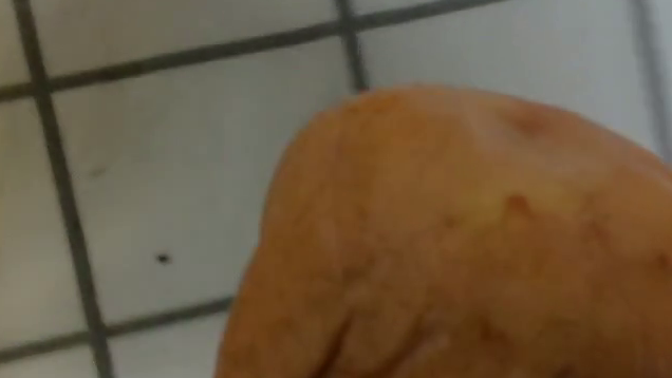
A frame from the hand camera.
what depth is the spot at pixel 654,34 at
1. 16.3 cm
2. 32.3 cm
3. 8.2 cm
1.
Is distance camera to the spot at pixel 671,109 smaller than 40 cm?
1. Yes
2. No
1.
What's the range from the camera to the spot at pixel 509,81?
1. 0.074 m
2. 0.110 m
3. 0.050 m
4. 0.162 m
4.
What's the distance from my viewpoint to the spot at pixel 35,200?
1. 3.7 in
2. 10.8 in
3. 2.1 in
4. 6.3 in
4.
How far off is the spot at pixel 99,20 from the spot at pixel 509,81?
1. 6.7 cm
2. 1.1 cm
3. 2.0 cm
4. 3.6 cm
1.
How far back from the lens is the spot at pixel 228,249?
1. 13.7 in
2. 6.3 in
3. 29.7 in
2.
